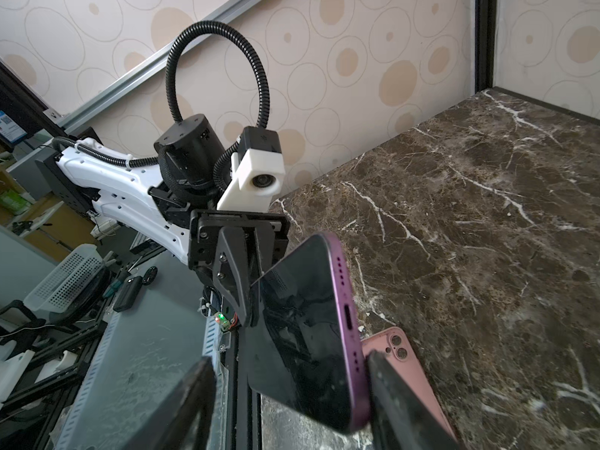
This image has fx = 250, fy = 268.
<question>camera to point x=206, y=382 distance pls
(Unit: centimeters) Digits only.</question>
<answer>8.5</answer>
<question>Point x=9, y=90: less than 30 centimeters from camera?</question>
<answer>no</answer>
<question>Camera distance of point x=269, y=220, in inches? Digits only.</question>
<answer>10.4</answer>
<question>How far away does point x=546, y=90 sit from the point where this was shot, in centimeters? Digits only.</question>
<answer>56.7</answer>
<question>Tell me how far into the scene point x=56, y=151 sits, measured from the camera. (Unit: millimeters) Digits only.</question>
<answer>362</answer>
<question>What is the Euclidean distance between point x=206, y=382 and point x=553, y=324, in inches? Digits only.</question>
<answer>16.4</answer>
